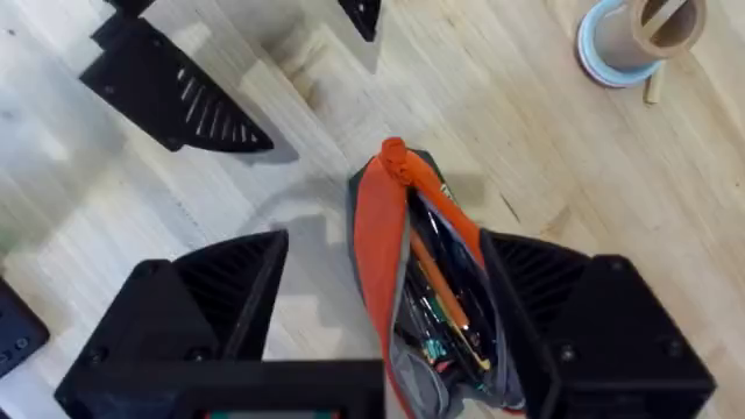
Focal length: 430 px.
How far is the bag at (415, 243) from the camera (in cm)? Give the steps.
Physical size ≈ 22.4 cm
Opposite edges: (388, 140), (456, 398)
Apparent size = √((456 − 388)² + (398 − 140)²) = 267 px
Depth = focal length × physical size / apparent size = 430 × 22.4 / 267 = 36.1 cm
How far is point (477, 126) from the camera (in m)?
0.385
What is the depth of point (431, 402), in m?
0.330
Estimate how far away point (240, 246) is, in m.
0.162
